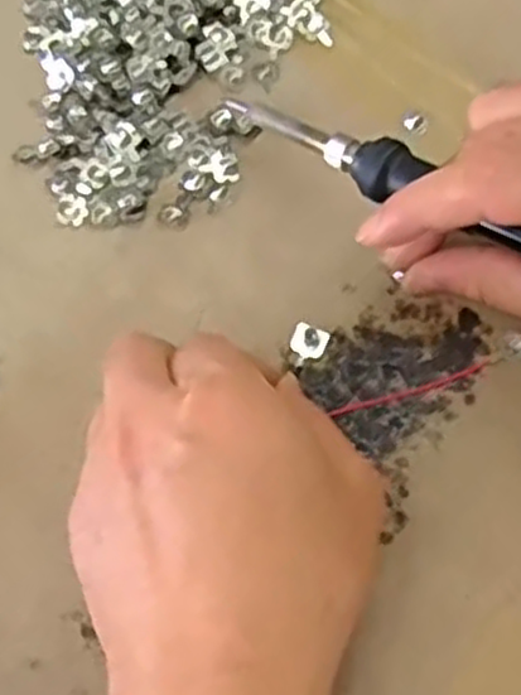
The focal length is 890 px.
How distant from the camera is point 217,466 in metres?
0.247

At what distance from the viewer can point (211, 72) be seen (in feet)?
1.279

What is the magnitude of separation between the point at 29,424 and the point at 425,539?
15.4cm

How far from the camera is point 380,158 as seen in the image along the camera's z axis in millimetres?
315

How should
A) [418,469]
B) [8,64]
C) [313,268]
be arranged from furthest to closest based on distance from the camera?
1. [8,64]
2. [313,268]
3. [418,469]

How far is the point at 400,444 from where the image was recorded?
329 mm

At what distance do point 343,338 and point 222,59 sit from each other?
0.443ft

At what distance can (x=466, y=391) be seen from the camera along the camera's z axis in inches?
13.08

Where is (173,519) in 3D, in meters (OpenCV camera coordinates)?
(-0.024, 0.048, 0.250)

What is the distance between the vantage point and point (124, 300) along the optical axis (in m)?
0.356

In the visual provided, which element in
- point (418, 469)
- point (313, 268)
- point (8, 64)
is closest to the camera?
point (418, 469)

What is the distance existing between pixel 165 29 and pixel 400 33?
99 millimetres

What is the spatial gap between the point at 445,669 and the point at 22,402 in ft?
0.609

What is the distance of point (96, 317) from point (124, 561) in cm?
12.4

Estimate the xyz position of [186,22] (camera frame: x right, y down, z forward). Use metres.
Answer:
(-0.030, -0.136, 0.390)

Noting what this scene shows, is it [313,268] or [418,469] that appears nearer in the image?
[418,469]

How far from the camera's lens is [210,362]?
0.877ft

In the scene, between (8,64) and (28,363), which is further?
(8,64)

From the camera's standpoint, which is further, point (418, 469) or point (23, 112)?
point (23, 112)

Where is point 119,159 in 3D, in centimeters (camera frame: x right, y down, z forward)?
(-5.6, -7.5, 37.6)

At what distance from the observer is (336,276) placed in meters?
0.355

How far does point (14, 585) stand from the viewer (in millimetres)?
322

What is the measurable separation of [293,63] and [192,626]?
0.249 meters
